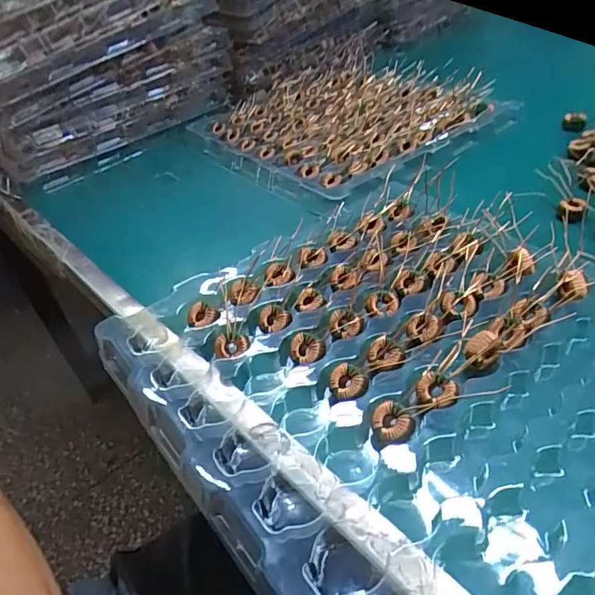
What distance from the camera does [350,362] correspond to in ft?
0.972

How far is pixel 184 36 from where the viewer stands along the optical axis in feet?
2.233

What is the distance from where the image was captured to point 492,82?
0.597m

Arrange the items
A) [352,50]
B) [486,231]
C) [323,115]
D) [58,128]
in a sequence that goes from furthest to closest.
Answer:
[352,50]
[323,115]
[58,128]
[486,231]

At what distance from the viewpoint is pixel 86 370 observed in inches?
49.16

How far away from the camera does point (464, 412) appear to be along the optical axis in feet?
0.866

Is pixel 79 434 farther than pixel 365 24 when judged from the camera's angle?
Yes

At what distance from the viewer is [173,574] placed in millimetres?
373

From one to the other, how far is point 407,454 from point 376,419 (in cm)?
2.5

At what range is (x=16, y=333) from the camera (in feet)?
4.686

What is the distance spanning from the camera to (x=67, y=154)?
0.574 meters

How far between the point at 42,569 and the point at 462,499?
0.230 metres

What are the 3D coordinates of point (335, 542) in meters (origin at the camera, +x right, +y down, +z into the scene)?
(0.017, 0.112, 0.229)

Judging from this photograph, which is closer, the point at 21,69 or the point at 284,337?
the point at 284,337

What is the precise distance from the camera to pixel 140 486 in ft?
3.521

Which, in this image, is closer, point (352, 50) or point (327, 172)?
point (327, 172)

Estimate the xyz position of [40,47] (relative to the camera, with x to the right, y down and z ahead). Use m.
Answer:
(-0.260, -0.253, 0.506)

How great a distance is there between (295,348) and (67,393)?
1155 mm

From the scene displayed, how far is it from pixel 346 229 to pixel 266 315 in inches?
4.46

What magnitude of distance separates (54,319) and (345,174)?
3.068 feet

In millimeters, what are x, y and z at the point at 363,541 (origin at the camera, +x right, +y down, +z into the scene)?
(30, 112, 229)

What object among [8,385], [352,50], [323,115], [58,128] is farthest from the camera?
[8,385]

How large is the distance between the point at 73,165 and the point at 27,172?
0.161ft
